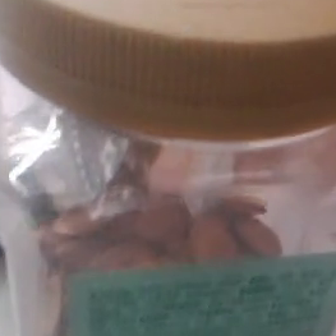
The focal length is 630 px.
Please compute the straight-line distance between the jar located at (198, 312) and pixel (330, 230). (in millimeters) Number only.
33
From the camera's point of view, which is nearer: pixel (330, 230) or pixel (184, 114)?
pixel (184, 114)
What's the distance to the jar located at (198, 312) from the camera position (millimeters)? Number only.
132
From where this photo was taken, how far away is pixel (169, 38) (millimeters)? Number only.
95
